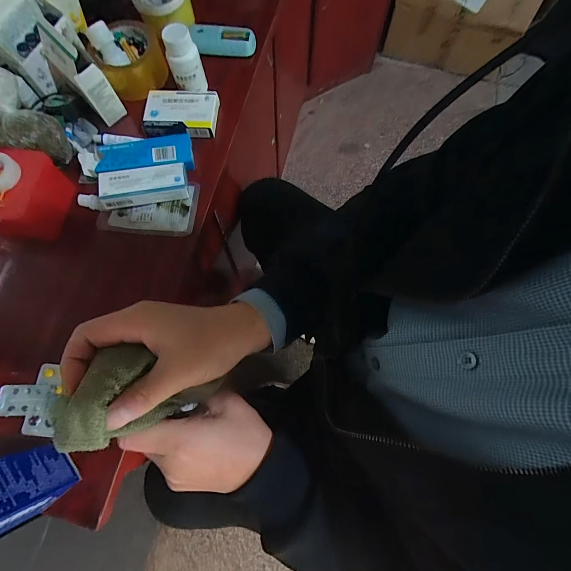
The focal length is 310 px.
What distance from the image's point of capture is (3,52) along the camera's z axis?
414 mm

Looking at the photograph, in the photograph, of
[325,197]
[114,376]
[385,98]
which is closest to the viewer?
[114,376]

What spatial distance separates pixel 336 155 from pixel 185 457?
46.18 inches

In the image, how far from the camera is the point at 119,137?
17.49 inches

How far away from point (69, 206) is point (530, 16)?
6.057 feet

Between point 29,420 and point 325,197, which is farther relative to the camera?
point 325,197

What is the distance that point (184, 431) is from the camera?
0.729 ft

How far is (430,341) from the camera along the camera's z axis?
0.770 feet

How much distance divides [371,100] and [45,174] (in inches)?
50.81

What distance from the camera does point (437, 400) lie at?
8.51 inches

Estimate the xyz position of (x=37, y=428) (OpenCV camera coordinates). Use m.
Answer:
(-0.280, 0.162, 0.334)

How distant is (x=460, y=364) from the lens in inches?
8.36

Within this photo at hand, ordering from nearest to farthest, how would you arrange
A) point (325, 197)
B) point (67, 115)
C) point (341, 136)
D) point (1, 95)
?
1. point (1, 95)
2. point (67, 115)
3. point (325, 197)
4. point (341, 136)

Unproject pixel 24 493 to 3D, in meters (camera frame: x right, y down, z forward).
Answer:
(-0.227, 0.181, 0.254)

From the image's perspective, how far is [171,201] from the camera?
0.42 meters

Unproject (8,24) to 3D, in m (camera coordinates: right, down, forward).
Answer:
(-0.361, -0.338, 0.412)

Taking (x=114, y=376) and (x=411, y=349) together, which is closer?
(x=114, y=376)

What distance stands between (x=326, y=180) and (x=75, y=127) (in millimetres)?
860

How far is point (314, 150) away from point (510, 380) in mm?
1123

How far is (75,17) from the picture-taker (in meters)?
0.50

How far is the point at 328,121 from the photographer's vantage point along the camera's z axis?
1.22 meters

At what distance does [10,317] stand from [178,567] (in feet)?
2.44
